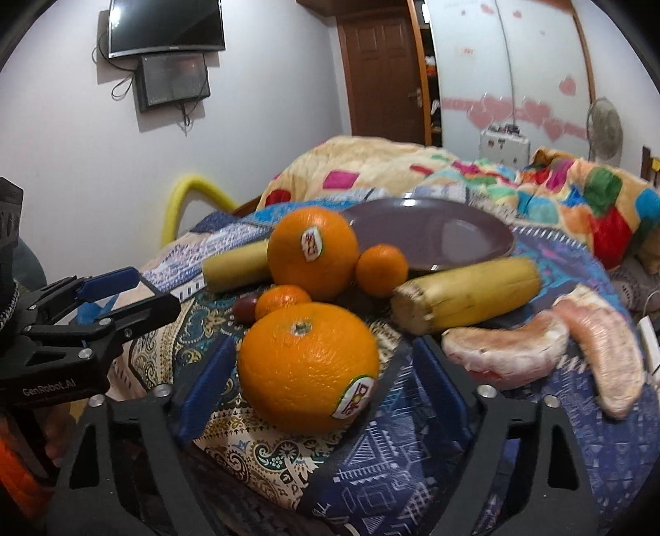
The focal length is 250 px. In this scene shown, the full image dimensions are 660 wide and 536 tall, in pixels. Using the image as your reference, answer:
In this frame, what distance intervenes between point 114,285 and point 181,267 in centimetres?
11.3

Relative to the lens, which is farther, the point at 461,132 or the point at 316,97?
the point at 316,97

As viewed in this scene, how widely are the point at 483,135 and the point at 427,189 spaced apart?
1.367 meters

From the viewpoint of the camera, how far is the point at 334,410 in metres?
0.080

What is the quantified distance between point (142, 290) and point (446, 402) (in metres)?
0.283

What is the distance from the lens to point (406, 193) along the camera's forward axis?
49.5 cm

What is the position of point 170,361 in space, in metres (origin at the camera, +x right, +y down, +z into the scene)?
(-0.100, 0.058, 0.140)

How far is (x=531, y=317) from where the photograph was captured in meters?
0.135

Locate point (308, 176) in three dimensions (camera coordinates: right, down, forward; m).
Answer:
(-0.041, -0.288, 0.719)

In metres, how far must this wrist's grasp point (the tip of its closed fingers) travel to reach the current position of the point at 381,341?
0.037

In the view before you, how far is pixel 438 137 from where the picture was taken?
1687 mm

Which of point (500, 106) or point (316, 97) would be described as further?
point (316, 97)

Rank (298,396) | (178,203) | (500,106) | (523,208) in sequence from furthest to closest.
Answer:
1. (500,106)
2. (178,203)
3. (523,208)
4. (298,396)

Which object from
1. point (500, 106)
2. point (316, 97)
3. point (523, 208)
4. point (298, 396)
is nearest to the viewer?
point (298, 396)

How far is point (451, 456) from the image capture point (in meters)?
0.075

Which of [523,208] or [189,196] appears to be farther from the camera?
[189,196]

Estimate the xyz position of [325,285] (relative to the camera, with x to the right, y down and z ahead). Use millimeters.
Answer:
(2, 7, 162)

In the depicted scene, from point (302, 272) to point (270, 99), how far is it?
187.1cm

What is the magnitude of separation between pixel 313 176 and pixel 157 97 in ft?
2.898

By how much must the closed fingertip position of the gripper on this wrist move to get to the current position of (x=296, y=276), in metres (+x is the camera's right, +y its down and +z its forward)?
(-0.017, -0.034, 0.032)

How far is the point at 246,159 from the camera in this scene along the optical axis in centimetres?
146.7

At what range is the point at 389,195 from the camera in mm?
540

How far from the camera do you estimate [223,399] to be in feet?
0.373

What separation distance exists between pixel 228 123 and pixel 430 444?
1640mm

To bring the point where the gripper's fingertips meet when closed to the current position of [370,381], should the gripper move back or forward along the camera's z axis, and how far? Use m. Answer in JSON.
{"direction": "back", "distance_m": 0.041}

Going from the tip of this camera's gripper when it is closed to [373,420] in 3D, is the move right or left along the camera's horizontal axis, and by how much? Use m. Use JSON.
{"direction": "right", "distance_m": 0.022}

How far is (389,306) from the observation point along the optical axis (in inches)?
6.79
